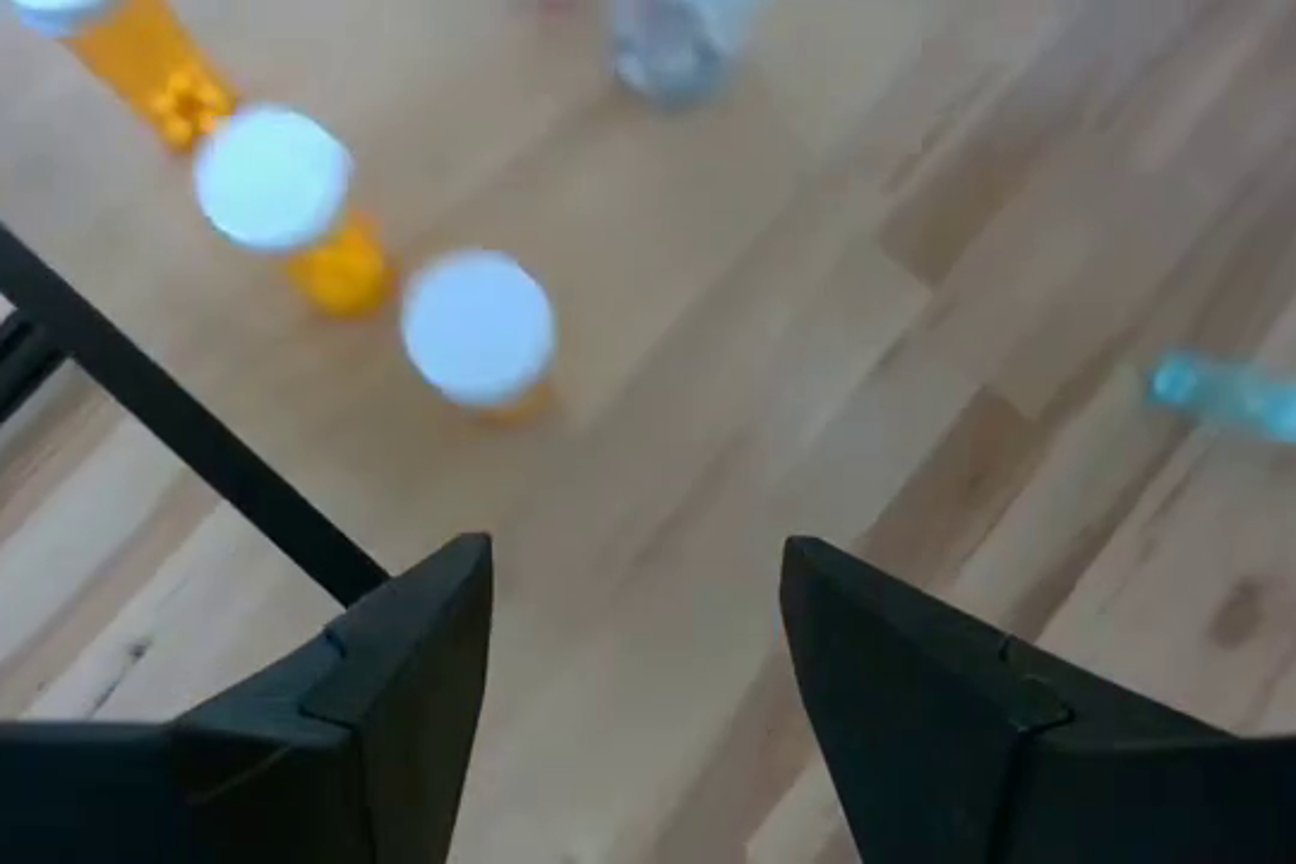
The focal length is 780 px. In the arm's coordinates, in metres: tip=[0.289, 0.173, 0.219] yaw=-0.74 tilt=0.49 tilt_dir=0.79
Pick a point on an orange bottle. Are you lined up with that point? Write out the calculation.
Orange bottle: at (183, 82)
Where the gripper would land: (594, 559)
Error right in the picture ≈ -0.104 m
Error up in the picture ≈ 0.114 m
Picture right, in the arm's axes = (cos(yaw), sin(yaw)) = (cos(-0.74), sin(-0.74)) = (0.738, -0.674)
Picture up, in the arm's axes = (-sin(yaw), cos(yaw)) = (0.674, 0.738)
Move = error right · picture right + error up · picture up = -0.104 · (0.738, -0.674) + 0.114 · (0.674, 0.738) = (0.000, 0.154) m
Goal = tip + move = (0.289, 0.173) + (0.000, 0.154) = (0.289, 0.327) m
Distance to move = √(0.000² + 0.154²) = 0.154 m
Lined up (within 0.02 m)? 0.154 ≥ 0.02, so no
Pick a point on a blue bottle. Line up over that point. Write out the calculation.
Blue bottle: at (1230, 394)
Where the gripper would land: (594, 559)
Error right in the picture ≈ 0.283 m
Error up in the picture ≈ 0.071 m
Picture right, in the arm's axes = (cos(yaw), sin(yaw)) = (cos(-0.74), sin(-0.74)) = (0.738, -0.674)
Picture up, in the arm's axes = (-sin(yaw), cos(yaw)) = (0.674, 0.738)
Move = error right · picture right + error up · picture up = 0.283 · (0.738, -0.674) + 0.071 · (0.674, 0.738) = (0.257, -0.138) m
Goal = tip + move = (0.289, 0.173) + (0.257, -0.138) = (0.546, 0.035) m
Distance to move = √(0.257² + (-0.138)²) = 0.292 m
Lined up before the move (within 0.02 m)? 0.292 ≥ 0.02, so no
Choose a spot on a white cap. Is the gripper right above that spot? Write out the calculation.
White cap: at (274, 164)
Where the gripper would land: (594, 559)
Error right in the picture ≈ -0.065 m
Error up in the picture ≈ 0.073 m
Picture right, in the arm's axes = (cos(yaw), sin(yaw)) = (cos(-0.74), sin(-0.74)) = (0.738, -0.674)
Picture up, in the arm's axes = (-sin(yaw), cos(yaw)) = (0.674, 0.738)
Move = error right · picture right + error up · picture up = -0.065 · (0.738, -0.674) + 0.073 · (0.674, 0.738) = (0.001, 0.098) m
Goal = tip + move = (0.289, 0.173) + (0.001, 0.098) = (0.290, 0.271) m
Distance to move = √(0.001² + 0.098²) = 0.098 m
Lined up (within 0.02 m)? 0.098 ≥ 0.02, so no
